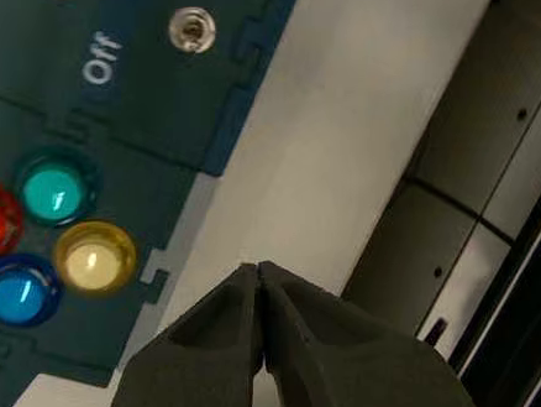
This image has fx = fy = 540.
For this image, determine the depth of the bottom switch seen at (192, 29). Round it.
0.20 m
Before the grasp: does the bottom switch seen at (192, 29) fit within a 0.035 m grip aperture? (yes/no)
Yes
